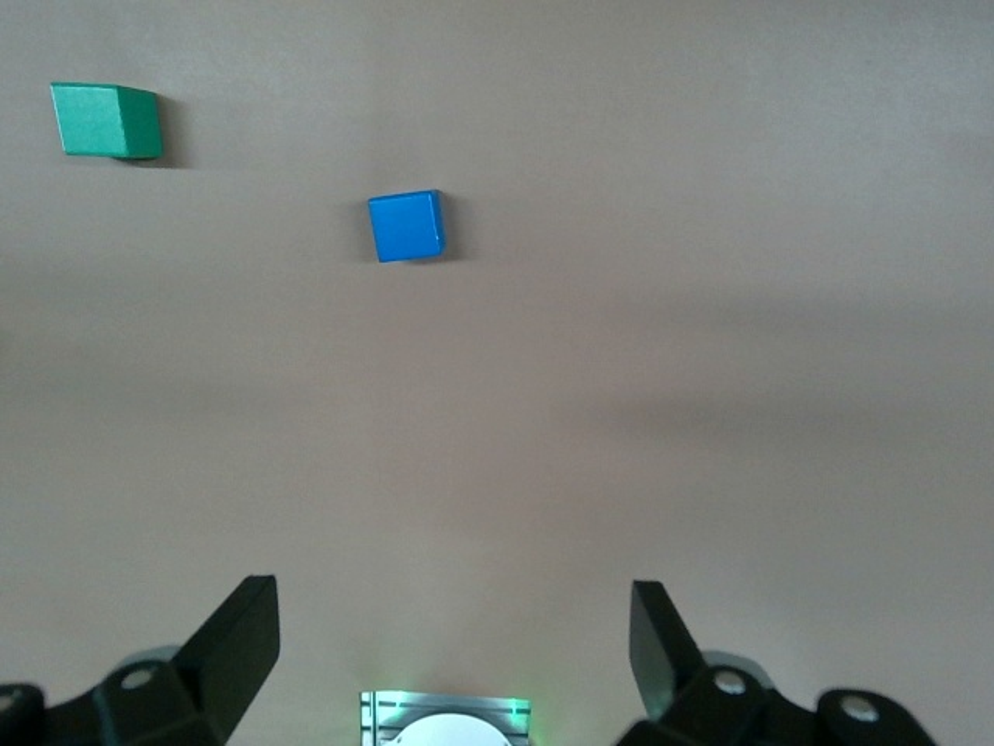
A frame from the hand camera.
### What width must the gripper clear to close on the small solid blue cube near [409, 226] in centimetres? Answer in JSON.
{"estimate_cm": 5.6}

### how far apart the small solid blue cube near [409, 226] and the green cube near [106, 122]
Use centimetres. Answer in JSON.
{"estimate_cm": 23.1}

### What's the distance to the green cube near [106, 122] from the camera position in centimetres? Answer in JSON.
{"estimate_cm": 43.7}

